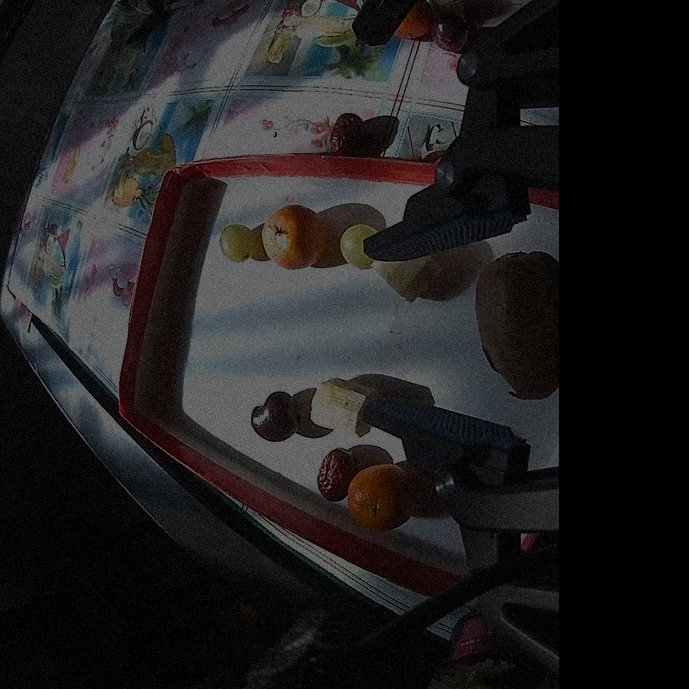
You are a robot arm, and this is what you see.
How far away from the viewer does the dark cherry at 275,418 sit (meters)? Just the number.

0.215

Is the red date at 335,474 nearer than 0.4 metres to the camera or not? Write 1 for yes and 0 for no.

1

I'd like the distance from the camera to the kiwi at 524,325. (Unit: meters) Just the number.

0.128

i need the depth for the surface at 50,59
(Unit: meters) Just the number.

0.832

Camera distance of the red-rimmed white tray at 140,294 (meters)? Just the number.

0.276

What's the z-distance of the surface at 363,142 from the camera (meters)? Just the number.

0.207

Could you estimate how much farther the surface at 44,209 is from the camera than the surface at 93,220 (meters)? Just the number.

0.061

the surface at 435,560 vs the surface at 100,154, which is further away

surface at 100,154

